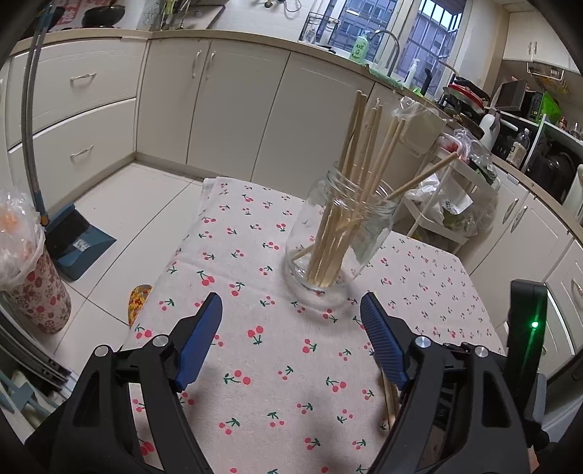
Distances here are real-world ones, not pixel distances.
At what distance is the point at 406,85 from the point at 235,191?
4.966 ft

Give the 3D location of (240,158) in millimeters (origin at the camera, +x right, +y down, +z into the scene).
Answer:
(-238, -382, 1027)

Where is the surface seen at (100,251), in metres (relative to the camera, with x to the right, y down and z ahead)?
(-0.668, 0.047, 0.583)

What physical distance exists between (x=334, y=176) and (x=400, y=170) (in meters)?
0.91

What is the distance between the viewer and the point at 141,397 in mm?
96

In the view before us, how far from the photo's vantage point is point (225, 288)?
19.3cm

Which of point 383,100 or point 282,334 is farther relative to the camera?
point 383,100

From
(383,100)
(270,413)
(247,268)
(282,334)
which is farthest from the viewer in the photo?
(383,100)

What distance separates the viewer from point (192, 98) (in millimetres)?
843

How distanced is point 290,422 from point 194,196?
1.05 m

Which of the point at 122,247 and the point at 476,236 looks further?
the point at 476,236

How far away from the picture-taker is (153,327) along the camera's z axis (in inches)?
5.48

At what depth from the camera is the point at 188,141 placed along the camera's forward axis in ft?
3.23

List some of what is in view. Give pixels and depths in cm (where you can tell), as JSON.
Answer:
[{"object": "wire rack", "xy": [430, 224]}, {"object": "lined floral bin", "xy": [33, 288]}, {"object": "clear glass jar", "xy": [339, 233]}, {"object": "cherry-print tablecloth", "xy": [277, 350], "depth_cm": 16.5}, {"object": "slipper", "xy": [139, 297], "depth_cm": 48.4}]

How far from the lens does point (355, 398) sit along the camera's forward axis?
0.15 metres

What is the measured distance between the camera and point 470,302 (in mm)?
300

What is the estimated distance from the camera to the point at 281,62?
28.61 inches

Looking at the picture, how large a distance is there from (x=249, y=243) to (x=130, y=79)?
1.17 m
